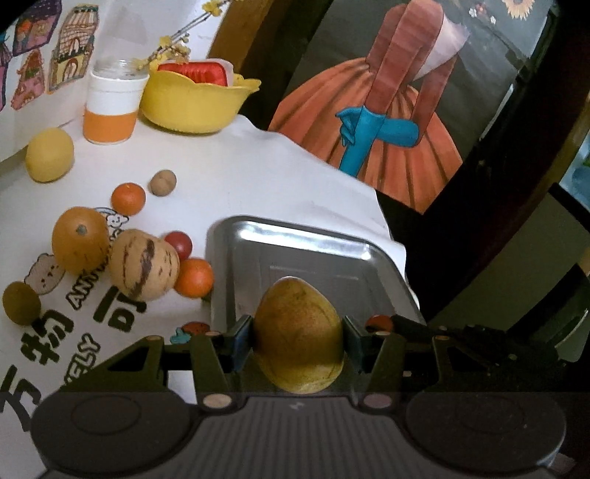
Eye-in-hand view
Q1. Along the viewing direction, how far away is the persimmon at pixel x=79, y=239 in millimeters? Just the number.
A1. 138

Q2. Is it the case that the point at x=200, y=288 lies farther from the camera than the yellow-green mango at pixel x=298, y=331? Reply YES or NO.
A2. YES

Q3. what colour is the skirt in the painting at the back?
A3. the skirt is orange.

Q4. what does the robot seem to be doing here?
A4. moving a fruit over a tray

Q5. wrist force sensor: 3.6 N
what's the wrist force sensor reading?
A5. it's reading 3.6 N.

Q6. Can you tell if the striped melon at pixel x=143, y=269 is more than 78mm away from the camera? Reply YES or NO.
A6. YES

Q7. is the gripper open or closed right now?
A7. it's closed around something.

